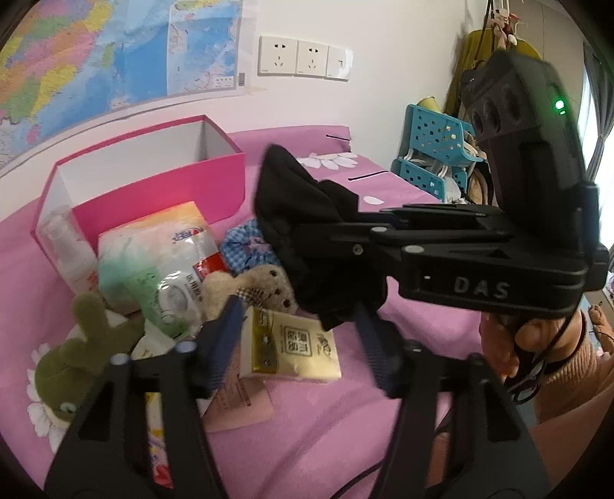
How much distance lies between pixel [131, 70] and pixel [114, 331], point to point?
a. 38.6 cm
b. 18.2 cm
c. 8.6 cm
a

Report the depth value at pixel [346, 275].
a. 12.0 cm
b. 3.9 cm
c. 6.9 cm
a

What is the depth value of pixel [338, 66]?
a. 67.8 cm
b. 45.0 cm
b

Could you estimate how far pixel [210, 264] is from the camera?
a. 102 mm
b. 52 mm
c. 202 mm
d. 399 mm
c

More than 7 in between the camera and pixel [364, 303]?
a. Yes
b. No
b

